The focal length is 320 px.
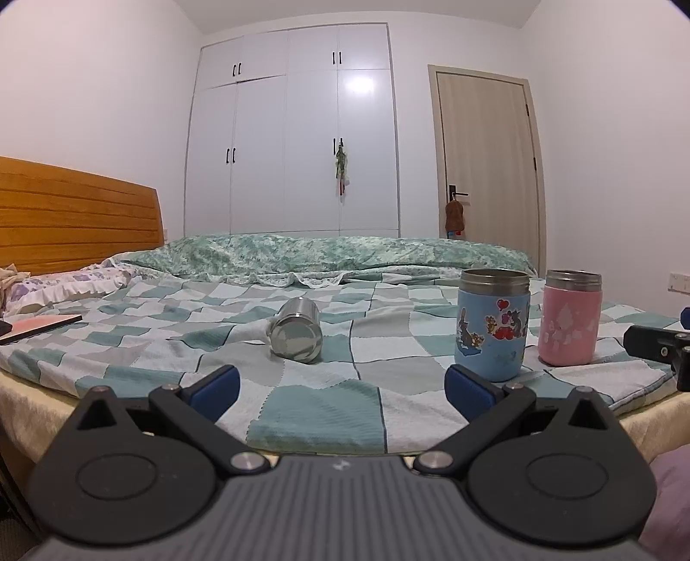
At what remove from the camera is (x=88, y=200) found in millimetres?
1251

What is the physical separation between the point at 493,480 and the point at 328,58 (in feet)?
9.318

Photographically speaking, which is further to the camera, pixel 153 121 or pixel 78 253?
pixel 153 121

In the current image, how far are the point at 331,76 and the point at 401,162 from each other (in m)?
0.924

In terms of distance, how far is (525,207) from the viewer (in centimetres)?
219.6

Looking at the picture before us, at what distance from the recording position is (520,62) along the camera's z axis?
6.625ft

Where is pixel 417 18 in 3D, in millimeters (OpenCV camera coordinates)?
(660, -2357, 2043)

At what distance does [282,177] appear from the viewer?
2.305m

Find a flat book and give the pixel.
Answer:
(39, 326)

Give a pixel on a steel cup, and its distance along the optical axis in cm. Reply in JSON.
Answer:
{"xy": [298, 335], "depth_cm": 38.2}

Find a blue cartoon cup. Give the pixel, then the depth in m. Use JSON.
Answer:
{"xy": [492, 330], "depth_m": 0.291}

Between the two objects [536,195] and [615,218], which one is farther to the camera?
[536,195]

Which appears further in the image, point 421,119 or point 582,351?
point 421,119

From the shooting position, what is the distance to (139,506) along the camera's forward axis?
1.56 inches

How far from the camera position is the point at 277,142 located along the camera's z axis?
2.275 metres

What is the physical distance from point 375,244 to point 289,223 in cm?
127.9

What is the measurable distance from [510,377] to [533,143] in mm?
2627

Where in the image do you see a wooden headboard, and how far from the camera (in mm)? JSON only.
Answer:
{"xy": [77, 216], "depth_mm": 1166}

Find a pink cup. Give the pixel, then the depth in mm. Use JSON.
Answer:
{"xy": [569, 316], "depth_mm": 298}

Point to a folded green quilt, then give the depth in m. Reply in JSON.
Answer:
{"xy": [328, 255], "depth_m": 1.201}

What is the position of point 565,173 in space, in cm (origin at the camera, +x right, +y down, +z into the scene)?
(165.8, -84.4, 186.8)

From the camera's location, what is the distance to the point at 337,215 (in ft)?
7.580

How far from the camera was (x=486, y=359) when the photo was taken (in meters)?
0.297
